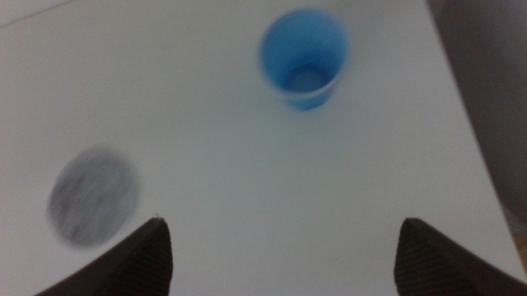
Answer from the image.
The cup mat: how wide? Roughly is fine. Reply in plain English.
The breadth of the cup mat is about 10 cm.
